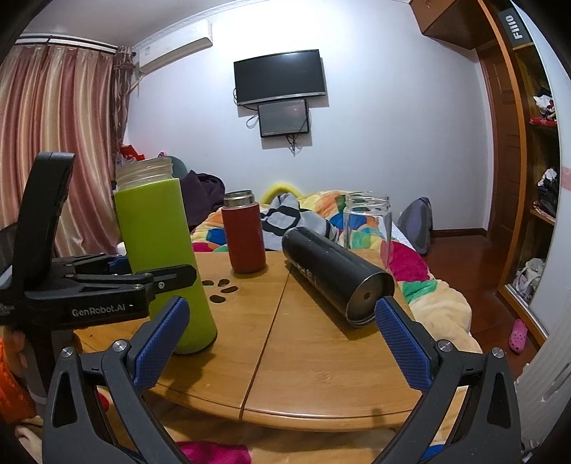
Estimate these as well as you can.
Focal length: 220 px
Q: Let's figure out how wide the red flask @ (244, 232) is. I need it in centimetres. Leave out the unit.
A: 5.8
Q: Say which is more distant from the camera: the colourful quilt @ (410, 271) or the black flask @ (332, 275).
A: colourful quilt
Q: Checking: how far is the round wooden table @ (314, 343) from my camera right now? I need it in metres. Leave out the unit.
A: 0.199
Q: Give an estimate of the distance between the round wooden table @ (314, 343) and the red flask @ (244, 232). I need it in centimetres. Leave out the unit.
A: 19.6
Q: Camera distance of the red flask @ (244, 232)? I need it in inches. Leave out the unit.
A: 13.2
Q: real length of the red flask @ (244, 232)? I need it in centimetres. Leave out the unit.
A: 13.3
